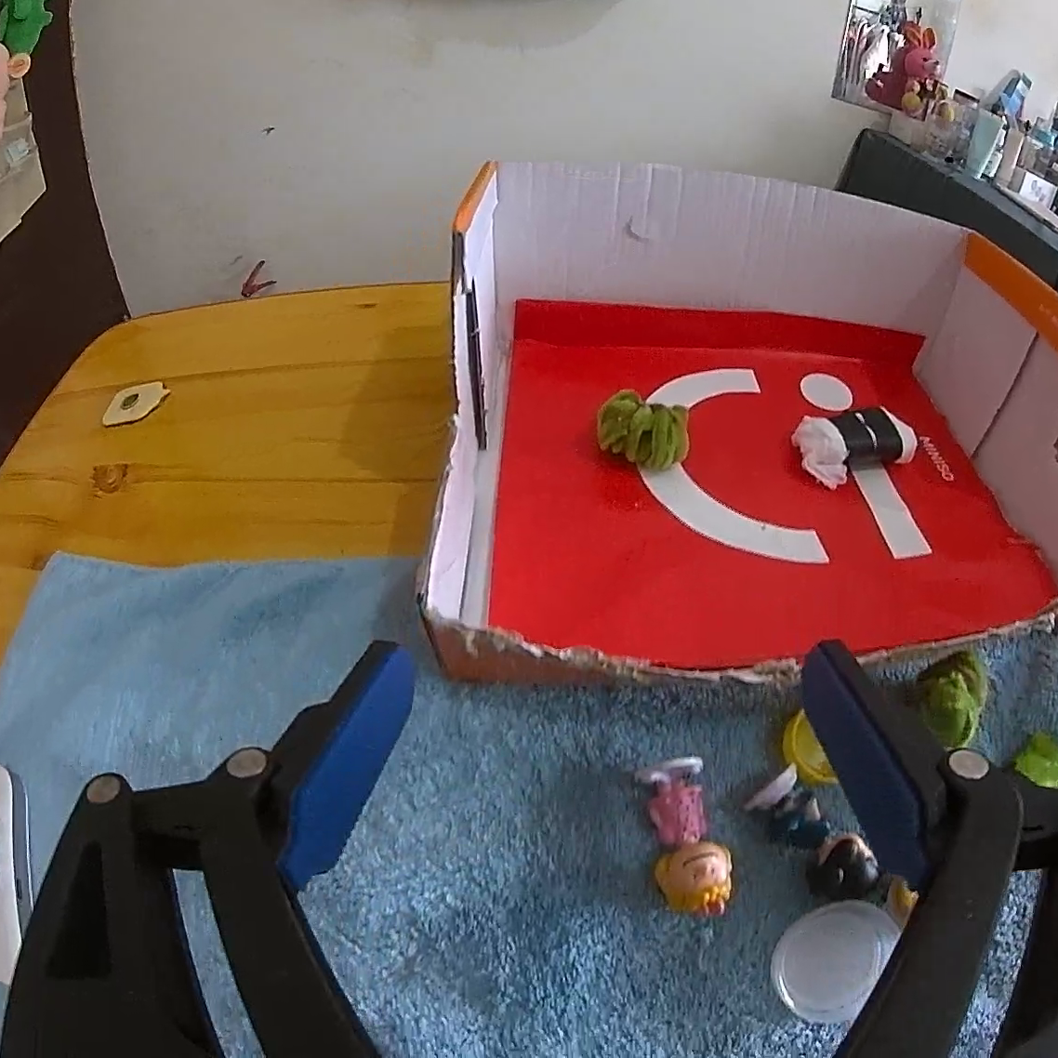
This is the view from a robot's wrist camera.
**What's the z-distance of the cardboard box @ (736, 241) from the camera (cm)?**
28.0 centimetres

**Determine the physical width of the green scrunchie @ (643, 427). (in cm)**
2.8 centimetres

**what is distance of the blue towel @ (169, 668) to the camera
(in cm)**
16.4 centimetres

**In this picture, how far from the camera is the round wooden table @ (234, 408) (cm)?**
27.4 centimetres

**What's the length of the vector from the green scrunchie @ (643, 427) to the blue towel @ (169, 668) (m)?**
0.219 metres

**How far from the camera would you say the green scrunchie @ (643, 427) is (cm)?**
23.7 centimetres

